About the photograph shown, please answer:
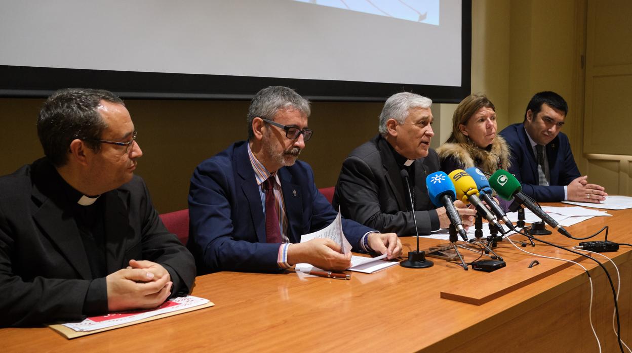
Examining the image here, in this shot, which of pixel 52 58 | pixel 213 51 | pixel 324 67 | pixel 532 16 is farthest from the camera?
pixel 532 16

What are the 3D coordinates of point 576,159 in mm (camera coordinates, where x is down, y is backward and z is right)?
(-178, -5816, 2644)

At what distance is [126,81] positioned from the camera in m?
2.54

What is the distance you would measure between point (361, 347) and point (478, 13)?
4281 millimetres

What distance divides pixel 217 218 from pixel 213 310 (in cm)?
62

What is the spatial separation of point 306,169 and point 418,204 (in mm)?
685

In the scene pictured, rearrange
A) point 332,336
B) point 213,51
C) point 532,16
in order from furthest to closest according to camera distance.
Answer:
point 532,16 → point 213,51 → point 332,336

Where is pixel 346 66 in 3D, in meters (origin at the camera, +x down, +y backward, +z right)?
(-0.67, -3.48, 0.19)

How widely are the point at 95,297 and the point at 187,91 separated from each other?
1.45 meters

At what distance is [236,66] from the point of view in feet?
9.62

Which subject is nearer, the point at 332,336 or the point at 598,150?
the point at 332,336

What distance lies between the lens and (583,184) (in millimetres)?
3676

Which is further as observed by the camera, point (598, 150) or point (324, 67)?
point (598, 150)

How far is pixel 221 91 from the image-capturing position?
2.87 metres

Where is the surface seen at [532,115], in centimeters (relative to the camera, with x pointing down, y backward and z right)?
(-44, -411, 156)

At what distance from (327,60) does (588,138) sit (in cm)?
354

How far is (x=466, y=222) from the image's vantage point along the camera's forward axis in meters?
2.42

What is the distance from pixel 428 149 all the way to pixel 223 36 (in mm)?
1239

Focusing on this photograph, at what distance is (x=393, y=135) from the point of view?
293 cm

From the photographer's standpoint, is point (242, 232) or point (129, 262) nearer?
point (129, 262)

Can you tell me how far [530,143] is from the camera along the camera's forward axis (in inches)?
163

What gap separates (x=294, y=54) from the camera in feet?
10.5

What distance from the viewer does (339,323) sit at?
4.87 feet
